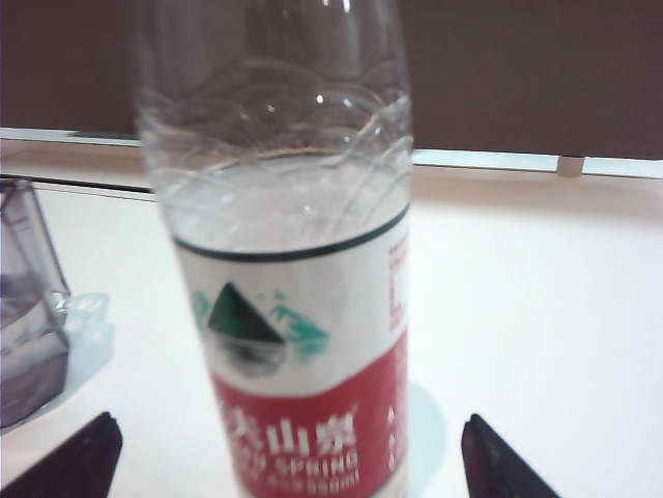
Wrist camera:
1. how far away is the mug at (26, 312) from the camera in this shot
Approx. 21.6 centimetres.
2. Does the camera see the bottle at (291, 312) from a shorter distance than the point at (506, 183)? True or false?
True.
3. Check if the point at (483, 393) is closer to camera than the point at (596, 82). True or false?
True.
